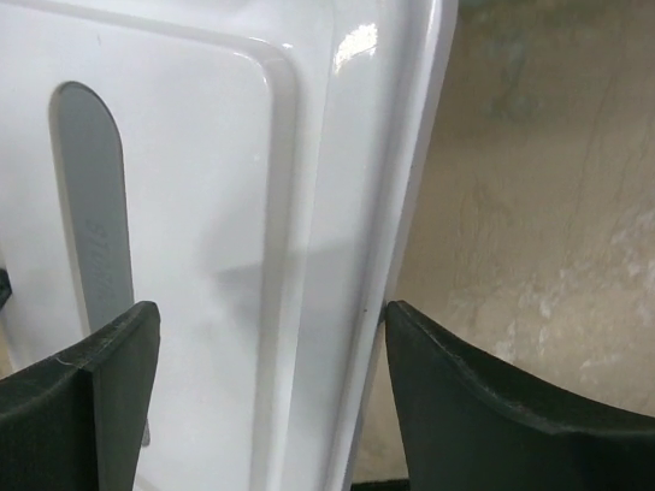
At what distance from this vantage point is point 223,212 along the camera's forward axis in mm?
151

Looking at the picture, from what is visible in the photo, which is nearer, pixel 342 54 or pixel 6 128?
pixel 342 54

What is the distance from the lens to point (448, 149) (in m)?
0.361

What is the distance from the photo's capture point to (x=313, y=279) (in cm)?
14.6

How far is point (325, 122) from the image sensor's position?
4.99 inches

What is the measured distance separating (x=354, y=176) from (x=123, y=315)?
2.64 inches

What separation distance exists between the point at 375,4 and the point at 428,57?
1.6 centimetres

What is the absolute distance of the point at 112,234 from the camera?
0.184m

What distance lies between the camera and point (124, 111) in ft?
0.515

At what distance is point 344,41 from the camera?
116 millimetres

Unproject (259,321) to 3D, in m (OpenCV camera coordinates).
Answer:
(-0.022, 0.024, 0.162)

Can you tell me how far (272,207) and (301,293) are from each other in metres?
0.027

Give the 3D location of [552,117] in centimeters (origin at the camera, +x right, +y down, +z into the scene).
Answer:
(13.8, -7.9, 33.9)

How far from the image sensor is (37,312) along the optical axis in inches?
9.54

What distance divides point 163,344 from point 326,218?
0.314 feet

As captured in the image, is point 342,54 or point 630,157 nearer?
point 342,54

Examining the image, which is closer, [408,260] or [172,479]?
[172,479]

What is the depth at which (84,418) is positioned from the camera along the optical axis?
0.087 metres

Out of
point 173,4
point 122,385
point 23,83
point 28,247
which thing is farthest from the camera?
point 28,247

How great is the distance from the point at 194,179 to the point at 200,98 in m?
0.024

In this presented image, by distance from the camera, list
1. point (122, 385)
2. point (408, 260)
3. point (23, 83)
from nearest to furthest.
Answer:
1. point (122, 385)
2. point (23, 83)
3. point (408, 260)

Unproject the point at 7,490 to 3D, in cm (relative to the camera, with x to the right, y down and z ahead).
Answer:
(-4.0, 3.1, 6.1)

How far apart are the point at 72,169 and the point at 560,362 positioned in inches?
12.75
